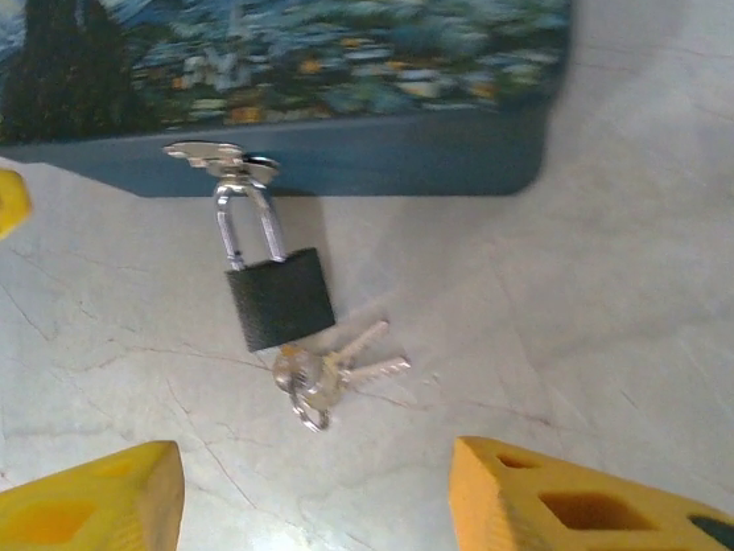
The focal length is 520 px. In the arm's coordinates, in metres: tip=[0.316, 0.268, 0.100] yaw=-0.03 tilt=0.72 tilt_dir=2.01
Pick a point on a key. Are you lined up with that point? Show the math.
Key: at (372, 369)
Going straight down, the gripper lands at: (409, 418)
Offset right in the picture ≈ -0.011 m
Offset up in the picture ≈ 0.016 m
Picture right, in the arm's axes = (cos(yaw), sin(yaw)) = (cos(-0.03), sin(-0.03)) = (1.000, -0.030)
Picture up, in the arm's axes = (-sin(yaw), cos(yaw)) = (0.030, 1.000)
Move = offset right × picture right + offset up × picture up = -0.011 × (1.000, -0.030) + 0.016 × (0.030, 1.000) = (-0.011, 0.016) m
Goal = tip + move = (0.316, 0.268) + (-0.011, 0.016) = (0.305, 0.284) m
Distance to move = √((-0.011)² + 0.016²) = 0.019 m
Lined up (within 0.02 m)? 0.019 < 0.02, so yes
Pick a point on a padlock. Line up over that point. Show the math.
Padlock: at (279, 297)
Going straight down, the gripper lands at: (409, 418)
Offset right in the picture ≈ -0.036 m
Offset up in the picture ≈ 0.040 m
Picture right, in the arm's axes = (cos(yaw), sin(yaw)) = (cos(-0.03), sin(-0.03)) = (1.000, -0.030)
Picture up, in the arm's axes = (-sin(yaw), cos(yaw)) = (0.030, 1.000)
Move = offset right × picture right + offset up × picture up = -0.036 × (1.000, -0.030) + 0.040 × (0.030, 1.000) = (-0.035, 0.041) m
Goal = tip + move = (0.316, 0.268) + (-0.035, 0.041) = (0.281, 0.309) m
Distance to move = √((-0.035)² + 0.041²) = 0.054 m
Lined up already (within 0.02 m)? 0.054 ≥ 0.02, so no
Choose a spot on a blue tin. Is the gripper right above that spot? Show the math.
Blue tin: at (285, 33)
Going straight down, the gripper lands at: (409, 418)
Offset right in the picture ≈ -0.009 m
Offset up in the picture ≈ 0.094 m
Picture right, in the arm's axes = (cos(yaw), sin(yaw)) = (cos(-0.03), sin(-0.03)) = (1.000, -0.030)
Picture up, in the arm's axes = (-sin(yaw), cos(yaw)) = (0.030, 1.000)
Move = offset right × picture right + offset up × picture up = -0.009 × (1.000, -0.030) + 0.094 × (0.030, 1.000) = (-0.006, 0.094) m
Goal = tip + move = (0.316, 0.268) + (-0.006, 0.094) = (0.310, 0.362) m
Distance to move = √((-0.006)² + 0.094²) = 0.094 m
Lined up (within 0.02 m)? 0.094 ≥ 0.02, so no
